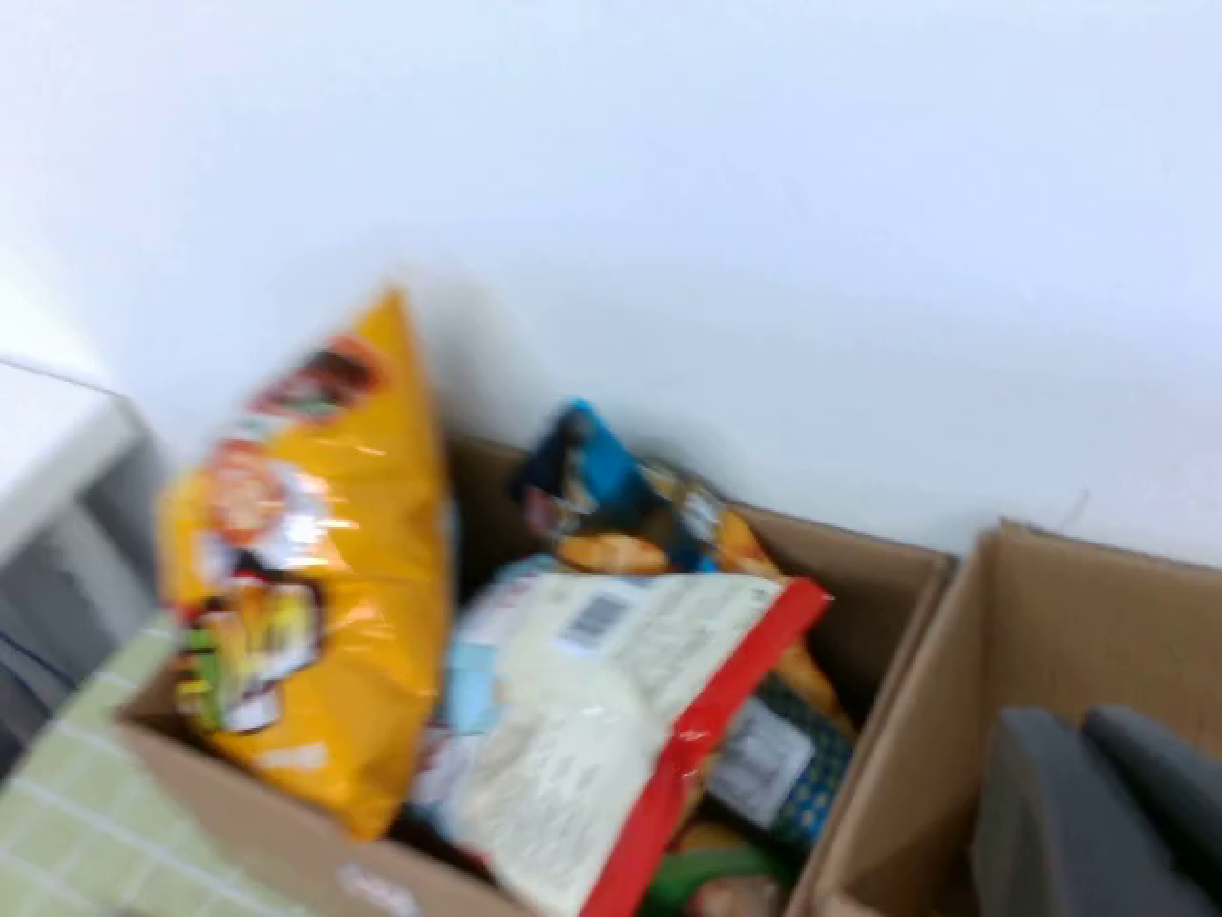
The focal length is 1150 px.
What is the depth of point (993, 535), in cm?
46.6
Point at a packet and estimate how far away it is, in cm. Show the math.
Position in the image: (302, 545)
Edges: (299, 366), (310, 801)
Size in the image = sqrt((310 - 299)^2 + (801 - 366)^2) = 435 px
True size ≈ 19.4 cm
Depth = focal length * true size / size in the image = 1150 * 19.4 / 435 = 51.3 cm
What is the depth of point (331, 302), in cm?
61.5
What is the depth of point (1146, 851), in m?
0.089
